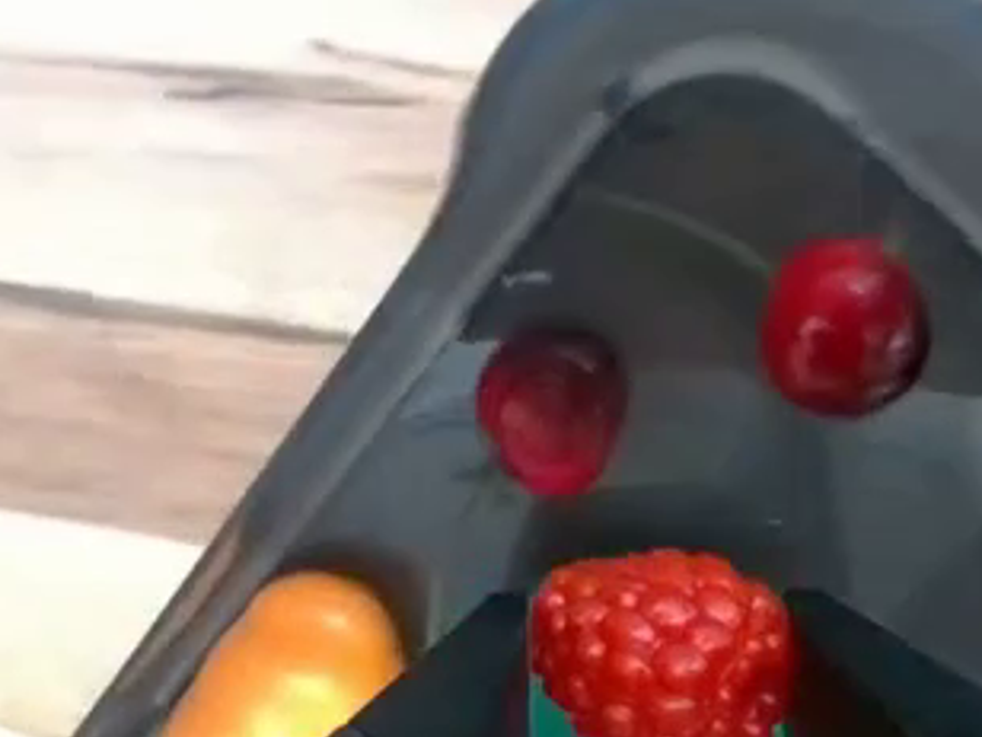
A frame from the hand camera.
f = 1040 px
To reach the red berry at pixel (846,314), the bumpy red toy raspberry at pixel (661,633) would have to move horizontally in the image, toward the right.
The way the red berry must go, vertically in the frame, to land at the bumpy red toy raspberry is down.
